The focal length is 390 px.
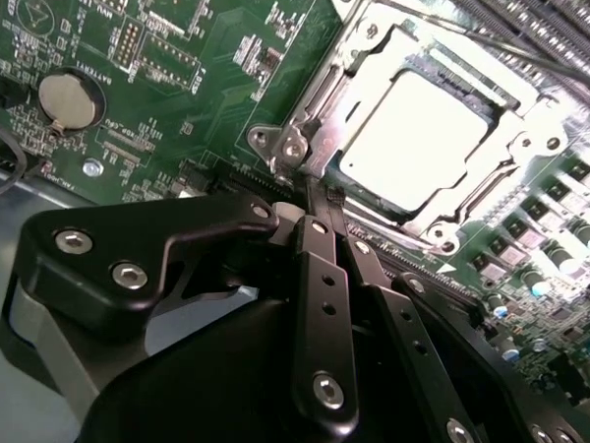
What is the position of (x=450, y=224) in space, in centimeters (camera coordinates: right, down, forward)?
(6.4, 0.1, 16.0)

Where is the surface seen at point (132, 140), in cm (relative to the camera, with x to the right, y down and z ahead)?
(-6.3, -3.2, 15.0)

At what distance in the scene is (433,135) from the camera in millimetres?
138

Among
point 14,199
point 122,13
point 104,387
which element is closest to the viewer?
point 104,387

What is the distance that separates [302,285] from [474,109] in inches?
3.68

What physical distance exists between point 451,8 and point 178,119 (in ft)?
0.329

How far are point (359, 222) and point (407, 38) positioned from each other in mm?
72

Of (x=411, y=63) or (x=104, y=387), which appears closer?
(x=104, y=387)

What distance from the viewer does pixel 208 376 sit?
66 mm

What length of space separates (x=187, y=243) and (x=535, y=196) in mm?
141

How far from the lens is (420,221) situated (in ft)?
0.516

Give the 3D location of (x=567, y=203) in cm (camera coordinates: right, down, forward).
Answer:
(10.7, -0.7, 15.2)

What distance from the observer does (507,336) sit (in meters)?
0.199

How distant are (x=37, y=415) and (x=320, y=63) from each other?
0.274 metres

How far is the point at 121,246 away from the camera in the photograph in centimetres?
7.6

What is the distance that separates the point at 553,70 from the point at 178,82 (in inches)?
5.07

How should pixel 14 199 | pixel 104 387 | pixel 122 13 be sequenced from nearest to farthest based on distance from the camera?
pixel 104 387 → pixel 122 13 → pixel 14 199

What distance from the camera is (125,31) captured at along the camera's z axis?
0.130 m

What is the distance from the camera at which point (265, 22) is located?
12.7 cm

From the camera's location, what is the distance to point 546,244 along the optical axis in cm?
17.0

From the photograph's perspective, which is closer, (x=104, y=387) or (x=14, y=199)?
(x=104, y=387)

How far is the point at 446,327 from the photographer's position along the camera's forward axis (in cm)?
10.2

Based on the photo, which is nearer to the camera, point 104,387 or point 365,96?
point 104,387
